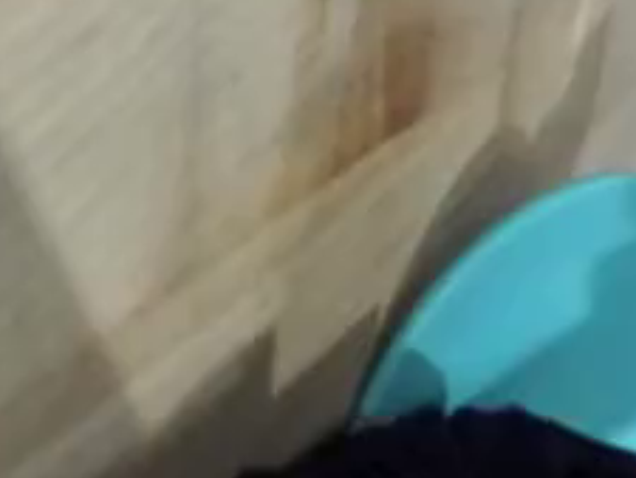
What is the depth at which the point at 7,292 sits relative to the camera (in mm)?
88

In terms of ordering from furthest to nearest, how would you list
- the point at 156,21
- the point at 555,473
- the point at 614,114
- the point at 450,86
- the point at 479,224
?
the point at 614,114, the point at 479,224, the point at 450,86, the point at 555,473, the point at 156,21

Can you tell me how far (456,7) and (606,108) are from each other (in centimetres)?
16.6

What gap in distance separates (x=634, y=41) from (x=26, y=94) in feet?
0.908

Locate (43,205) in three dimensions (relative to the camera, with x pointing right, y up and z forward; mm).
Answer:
(-24, 3, 89)

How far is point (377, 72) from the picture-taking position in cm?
15.0

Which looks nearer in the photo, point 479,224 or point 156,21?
point 156,21

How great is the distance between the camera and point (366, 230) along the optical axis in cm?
16.7

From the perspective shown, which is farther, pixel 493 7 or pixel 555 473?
pixel 493 7

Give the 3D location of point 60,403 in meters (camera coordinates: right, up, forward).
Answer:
(-0.026, -0.016, 0.101)

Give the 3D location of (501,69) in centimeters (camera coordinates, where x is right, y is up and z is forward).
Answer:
(3.4, 3.2, 20.6)

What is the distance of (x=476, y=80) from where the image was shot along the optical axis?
19.4cm

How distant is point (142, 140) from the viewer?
100 millimetres

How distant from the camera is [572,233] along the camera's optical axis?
207mm

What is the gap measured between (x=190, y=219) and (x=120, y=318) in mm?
14

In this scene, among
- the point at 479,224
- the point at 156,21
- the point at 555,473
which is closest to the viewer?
the point at 156,21

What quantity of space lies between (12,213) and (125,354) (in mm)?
29

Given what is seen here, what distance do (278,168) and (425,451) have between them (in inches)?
2.42

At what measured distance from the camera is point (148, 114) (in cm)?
9.9

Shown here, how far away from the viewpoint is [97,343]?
10.4 cm

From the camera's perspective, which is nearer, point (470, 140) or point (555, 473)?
point (555, 473)

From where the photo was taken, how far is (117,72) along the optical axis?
0.093 m

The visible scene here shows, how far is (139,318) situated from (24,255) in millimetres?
24
